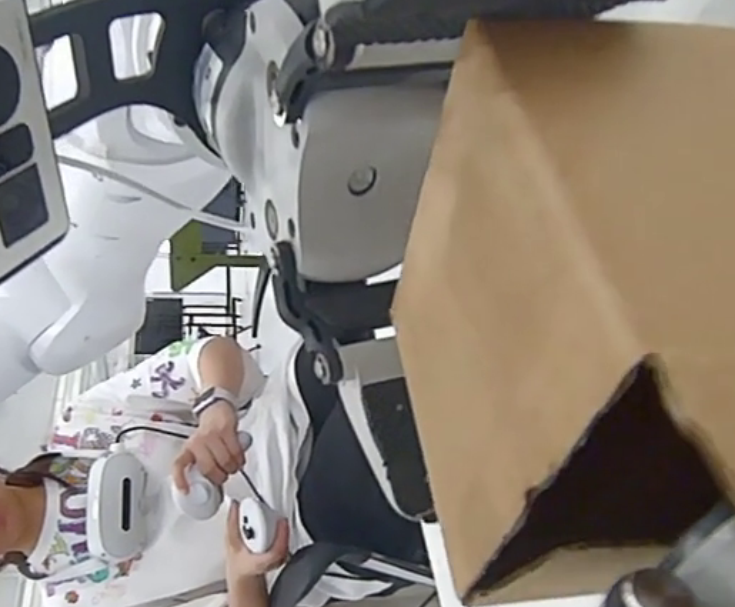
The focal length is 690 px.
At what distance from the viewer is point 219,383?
3.152 ft

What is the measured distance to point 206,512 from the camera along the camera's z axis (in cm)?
89.6

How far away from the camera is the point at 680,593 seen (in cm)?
7.5

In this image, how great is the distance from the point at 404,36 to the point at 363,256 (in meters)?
0.079

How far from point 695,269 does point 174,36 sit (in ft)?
0.590

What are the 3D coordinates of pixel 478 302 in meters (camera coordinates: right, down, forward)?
(0.017, 0.000, 0.112)

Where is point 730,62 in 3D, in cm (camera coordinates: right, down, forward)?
(6.0, -4.1, 12.2)

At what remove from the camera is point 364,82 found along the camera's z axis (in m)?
0.159

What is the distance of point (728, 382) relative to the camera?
0.076 m

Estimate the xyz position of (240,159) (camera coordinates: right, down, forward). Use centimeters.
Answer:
(-3.9, -4.3, 20.6)

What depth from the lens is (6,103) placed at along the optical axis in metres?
0.153

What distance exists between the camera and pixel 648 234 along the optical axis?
0.292 feet

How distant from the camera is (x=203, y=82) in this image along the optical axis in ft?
0.701

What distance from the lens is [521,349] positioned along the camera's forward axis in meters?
0.099
